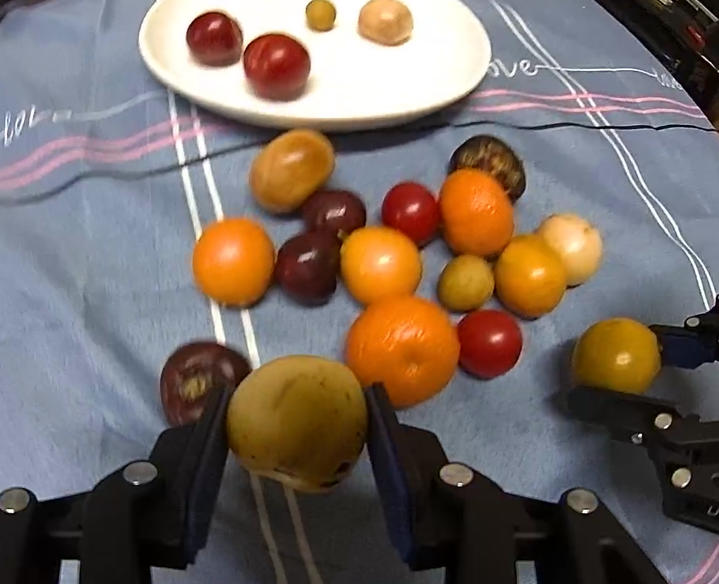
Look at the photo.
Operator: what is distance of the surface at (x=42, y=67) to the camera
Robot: ~25.2 centimetres
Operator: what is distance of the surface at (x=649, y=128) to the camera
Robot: ~30.3 centimetres
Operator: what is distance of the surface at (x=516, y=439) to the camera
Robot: ~18.4 centimetres
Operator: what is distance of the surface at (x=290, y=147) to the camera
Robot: ~19.5 centimetres
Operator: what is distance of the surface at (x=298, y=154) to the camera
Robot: ~19.5 centimetres
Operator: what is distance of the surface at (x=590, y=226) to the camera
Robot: ~21.2 centimetres
